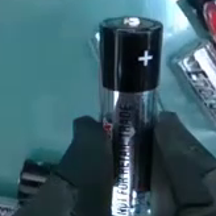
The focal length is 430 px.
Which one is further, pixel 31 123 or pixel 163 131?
pixel 31 123

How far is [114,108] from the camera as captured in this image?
0.099 meters

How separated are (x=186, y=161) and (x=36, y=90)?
3.14 inches

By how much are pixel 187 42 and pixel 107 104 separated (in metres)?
0.058

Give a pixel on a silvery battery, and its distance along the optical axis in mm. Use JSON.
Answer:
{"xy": [128, 111], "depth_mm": 99}

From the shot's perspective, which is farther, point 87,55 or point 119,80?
point 87,55

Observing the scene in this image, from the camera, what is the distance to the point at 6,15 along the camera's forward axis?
0.144 m

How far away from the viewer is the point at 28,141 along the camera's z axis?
15.4 cm

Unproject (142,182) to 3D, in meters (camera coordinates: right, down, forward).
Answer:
(0.006, 0.013, 0.080)

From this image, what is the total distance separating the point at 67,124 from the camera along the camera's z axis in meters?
0.152

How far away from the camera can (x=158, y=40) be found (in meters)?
0.095

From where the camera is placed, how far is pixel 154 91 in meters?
0.100

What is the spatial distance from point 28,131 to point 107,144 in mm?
67

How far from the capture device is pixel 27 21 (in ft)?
0.475

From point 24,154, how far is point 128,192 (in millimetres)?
68

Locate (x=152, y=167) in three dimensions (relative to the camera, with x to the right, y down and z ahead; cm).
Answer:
(0.8, 1.1, 8.0)

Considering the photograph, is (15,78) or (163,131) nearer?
(163,131)

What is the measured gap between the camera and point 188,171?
78mm
